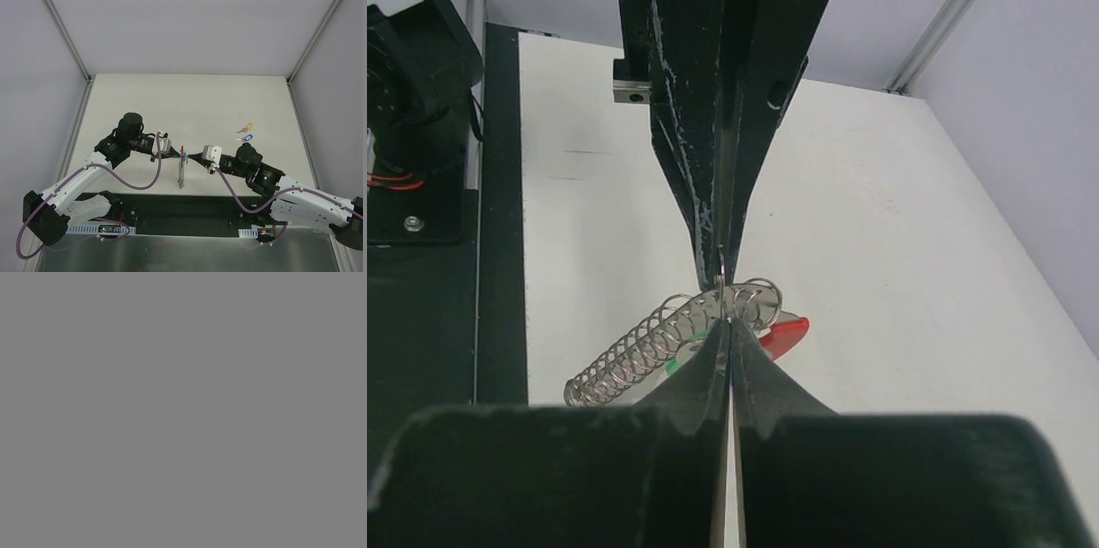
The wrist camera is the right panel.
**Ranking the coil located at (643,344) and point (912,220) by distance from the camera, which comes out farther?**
point (912,220)

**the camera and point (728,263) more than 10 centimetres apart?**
yes

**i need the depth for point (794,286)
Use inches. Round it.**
approximately 19 inches

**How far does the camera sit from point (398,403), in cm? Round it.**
approximately 31 centimetres

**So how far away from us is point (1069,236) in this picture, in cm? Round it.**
approximately 62 centimetres

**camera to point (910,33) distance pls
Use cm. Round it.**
approximately 80 centimetres

